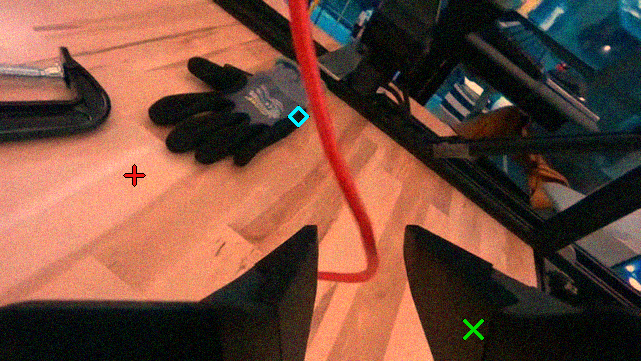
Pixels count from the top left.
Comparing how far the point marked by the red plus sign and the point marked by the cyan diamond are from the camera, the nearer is the point marked by the red plus sign.
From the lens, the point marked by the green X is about 0.063m away.
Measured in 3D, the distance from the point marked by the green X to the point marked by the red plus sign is 0.271m.
